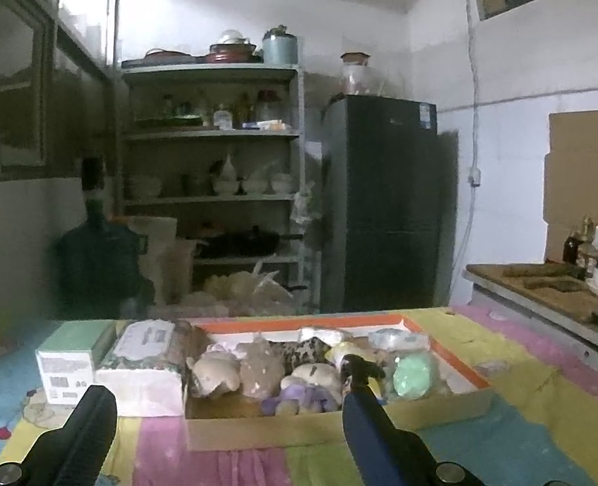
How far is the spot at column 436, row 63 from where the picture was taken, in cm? 234.2cm
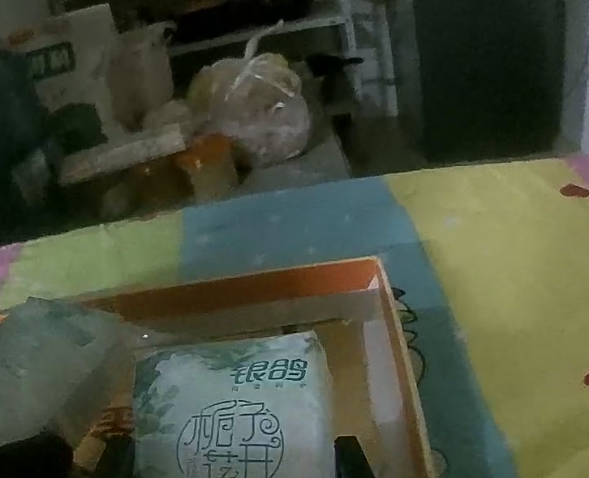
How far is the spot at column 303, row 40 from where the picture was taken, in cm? 182.0cm
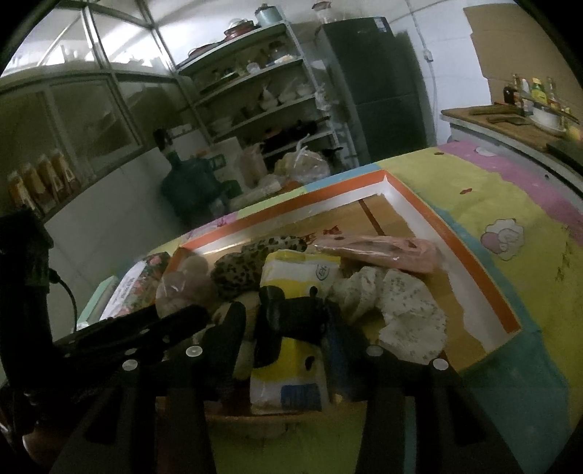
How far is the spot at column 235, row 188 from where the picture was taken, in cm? 120.0cm
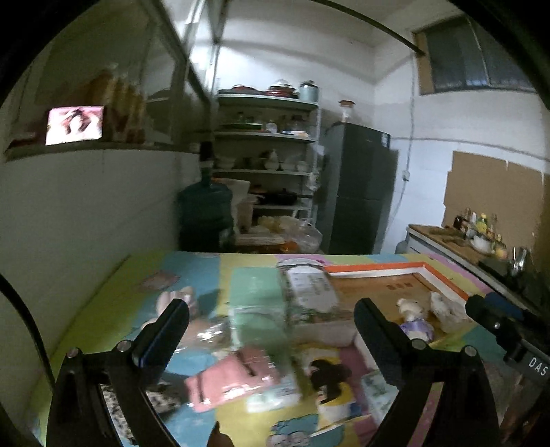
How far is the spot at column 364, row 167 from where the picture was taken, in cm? 183.0cm
